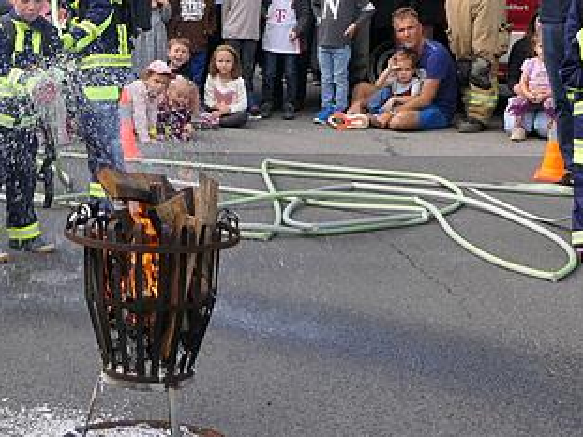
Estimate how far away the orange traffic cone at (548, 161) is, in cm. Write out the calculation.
Endpoints: (554, 132), (535, 181)
True size ≈ 35.9 cm
Size in pixels = √((554 − 535)² + (181 − 132)²) = 53 px
Focal length ≈ 1550 px
Distance = focal length × true size ÷ size in pixels = 1550 × 35.9 ÷ 53 = 1049.9 cm
